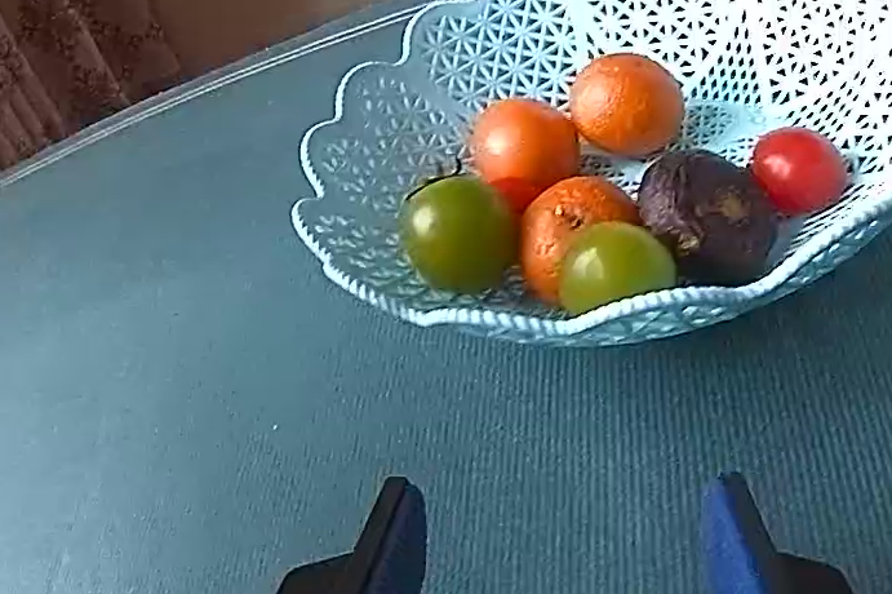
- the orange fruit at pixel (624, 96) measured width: 3.9 cm
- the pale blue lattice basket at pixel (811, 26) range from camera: 27.7 cm
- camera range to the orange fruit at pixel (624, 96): 25.9 cm
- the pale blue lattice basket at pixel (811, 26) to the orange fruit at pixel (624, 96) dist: 8.3 cm
